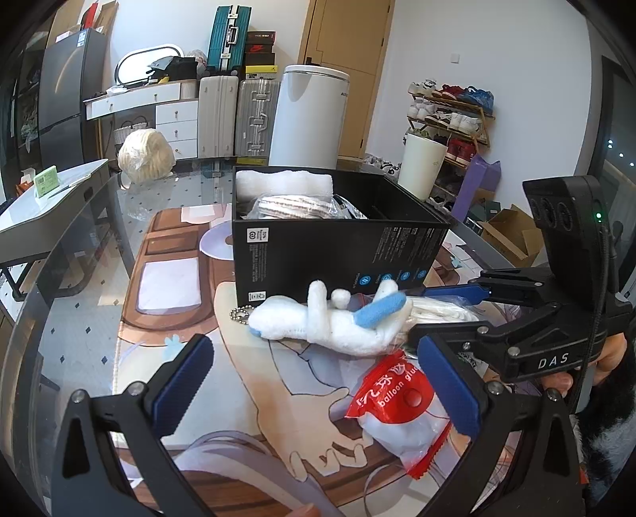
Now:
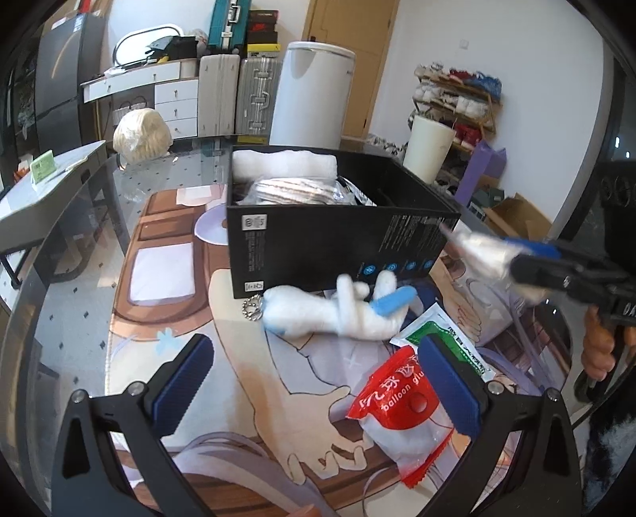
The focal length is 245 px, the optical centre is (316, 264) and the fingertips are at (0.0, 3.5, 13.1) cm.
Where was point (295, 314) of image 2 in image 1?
[295, 320]
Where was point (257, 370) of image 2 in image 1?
[260, 373]
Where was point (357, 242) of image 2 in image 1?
[352, 254]
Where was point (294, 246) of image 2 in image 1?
[293, 257]
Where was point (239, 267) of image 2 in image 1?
[244, 277]
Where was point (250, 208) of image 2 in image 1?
[253, 222]
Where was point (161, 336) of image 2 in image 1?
[168, 342]
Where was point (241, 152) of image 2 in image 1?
[243, 172]
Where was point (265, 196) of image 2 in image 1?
[267, 212]
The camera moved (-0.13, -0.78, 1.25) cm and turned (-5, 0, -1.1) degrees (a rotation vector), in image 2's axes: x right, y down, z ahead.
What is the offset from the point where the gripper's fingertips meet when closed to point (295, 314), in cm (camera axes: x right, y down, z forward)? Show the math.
In image 1: (295, 320)
Lens distortion: small
Without the rotation = (295, 320) rotated by (5, 0, 1.1) degrees = (294, 297)
Shift in y = 297 - 314 = -17 px
Pixels from centre = 297 - 264 = 33 px
Depth = (focal length * move down - pixels from centre * move ahead) / shift = (245 * (-0.78) - 33 * 1.25) / (-17) = (-191.1 - 41.25) / (-17) = -232.35 / (-17) = 13.7 cm
Right of the camera = (x - centre x) * depth / focal length = (295 - 316) * 13.7 / 245 = -1.2 cm
Down from the camera = (y - centre y) * depth / focal length = (314 - 264) * 13.7 / 245 = 2.8 cm
From the fingertips = (right, down, depth) - fingertips = (-1.2, 2.8, 13.7) - (0.0, 3.5, 13.1) = (-1.2, -0.7, 0.6) cm
Between the fingers? maybe
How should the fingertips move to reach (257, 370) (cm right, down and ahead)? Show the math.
In image 1: (260, 373)
Lens distortion: small
Without the rotation = (260, 373) rotated by (5, 0, 1.1) degrees = (260, 347)
Shift in y = 347 - 370 = -23 px
Pixels from centre = 347 - 264 = 83 px
Depth = (focal length * move down - pixels from centre * move ahead) / shift = (245 * (-0.78) - 83 * 1.25) / (-23) = (-191.1 - 103.75) / (-23) = -294.85 / (-23) = 12.8 cm
Right of the camera ≈ -3.4 cm
Down from the camera ≈ 6.1 cm
From the fingertips = (right, down, depth) - fingertips = (-3.4, 6.1, 12.8) - (0.0, 3.5, 13.1) = (-3.4, 2.6, -0.3) cm
Between the fingers? no
